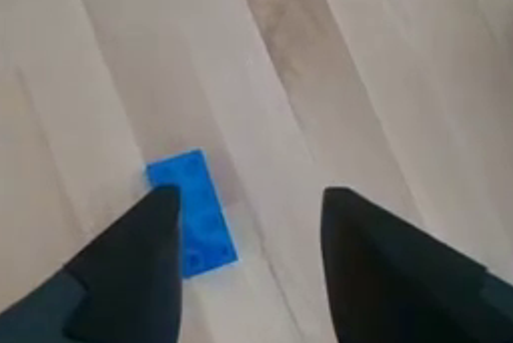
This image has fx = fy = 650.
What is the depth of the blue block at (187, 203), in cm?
35.3
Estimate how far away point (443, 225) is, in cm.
39.0
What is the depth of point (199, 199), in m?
0.36
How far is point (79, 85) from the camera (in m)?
0.38
